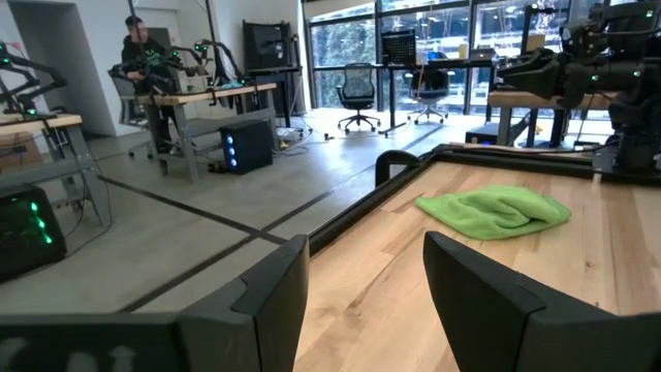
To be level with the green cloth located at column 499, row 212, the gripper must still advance 0.326 metres.
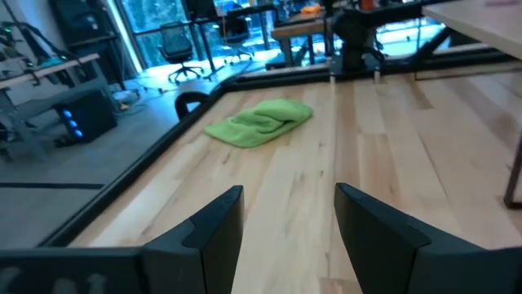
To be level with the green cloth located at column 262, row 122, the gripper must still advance 0.357 metres.
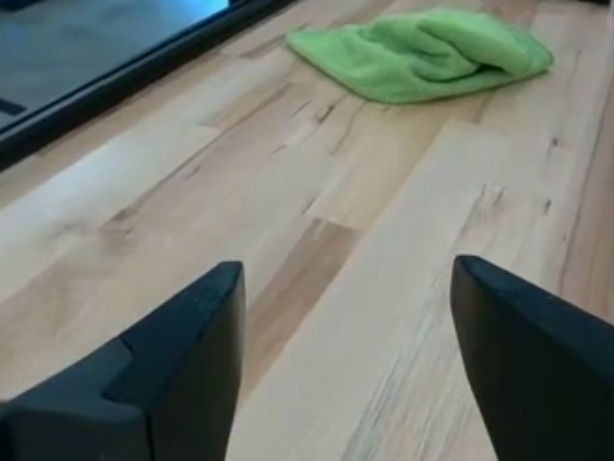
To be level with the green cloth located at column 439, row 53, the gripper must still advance 0.352 metres.
